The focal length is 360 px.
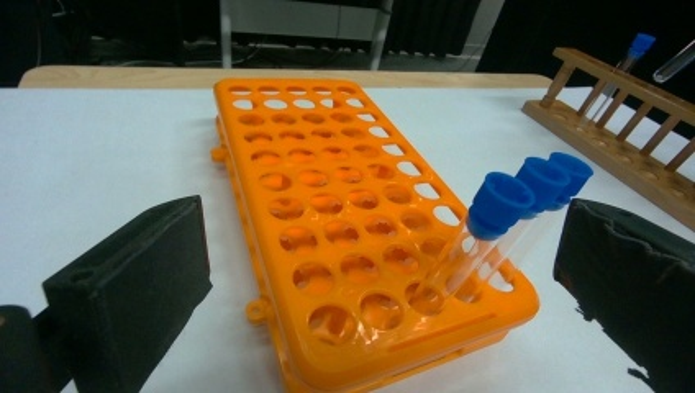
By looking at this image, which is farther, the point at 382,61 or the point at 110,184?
the point at 382,61

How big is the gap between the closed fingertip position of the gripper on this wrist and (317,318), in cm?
5.9

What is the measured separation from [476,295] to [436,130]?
257 millimetres

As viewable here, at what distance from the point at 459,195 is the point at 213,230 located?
19.9cm

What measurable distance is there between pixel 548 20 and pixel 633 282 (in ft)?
4.960

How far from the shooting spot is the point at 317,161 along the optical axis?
0.727ft

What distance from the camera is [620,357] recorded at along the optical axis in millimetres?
212

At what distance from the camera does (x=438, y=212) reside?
0.712 feet

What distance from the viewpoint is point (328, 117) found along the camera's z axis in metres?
0.267

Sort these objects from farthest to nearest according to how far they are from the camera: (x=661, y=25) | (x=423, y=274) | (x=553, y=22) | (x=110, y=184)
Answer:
(x=553, y=22)
(x=661, y=25)
(x=110, y=184)
(x=423, y=274)

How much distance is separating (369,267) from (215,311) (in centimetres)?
8.6

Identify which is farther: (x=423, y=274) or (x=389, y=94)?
(x=389, y=94)

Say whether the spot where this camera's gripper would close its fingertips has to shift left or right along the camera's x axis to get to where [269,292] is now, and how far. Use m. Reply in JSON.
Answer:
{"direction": "left", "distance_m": 0.044}

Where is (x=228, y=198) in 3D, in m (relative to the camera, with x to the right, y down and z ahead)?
(-0.083, 0.002, 0.250)

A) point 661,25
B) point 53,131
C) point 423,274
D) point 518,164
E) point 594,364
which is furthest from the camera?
point 661,25

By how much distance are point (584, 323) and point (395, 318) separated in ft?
0.510

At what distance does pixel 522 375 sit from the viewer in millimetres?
191

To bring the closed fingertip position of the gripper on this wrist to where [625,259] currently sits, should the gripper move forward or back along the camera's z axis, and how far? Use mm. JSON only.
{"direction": "back", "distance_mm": 42}

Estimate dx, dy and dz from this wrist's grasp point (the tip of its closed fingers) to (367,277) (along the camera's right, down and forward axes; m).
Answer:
(-0.001, 0.031, 0.051)

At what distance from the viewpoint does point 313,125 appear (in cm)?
25.2

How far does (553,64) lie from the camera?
1271 millimetres

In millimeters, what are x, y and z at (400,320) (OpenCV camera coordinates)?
(23, 52, 148)

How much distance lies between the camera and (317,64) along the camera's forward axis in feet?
6.730

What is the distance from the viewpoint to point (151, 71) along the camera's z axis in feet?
1.340

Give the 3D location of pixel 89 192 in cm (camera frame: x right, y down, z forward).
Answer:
(-16.8, -0.3, 23.1)

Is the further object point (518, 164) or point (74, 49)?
point (74, 49)

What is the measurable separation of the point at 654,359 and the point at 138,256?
0.096 m
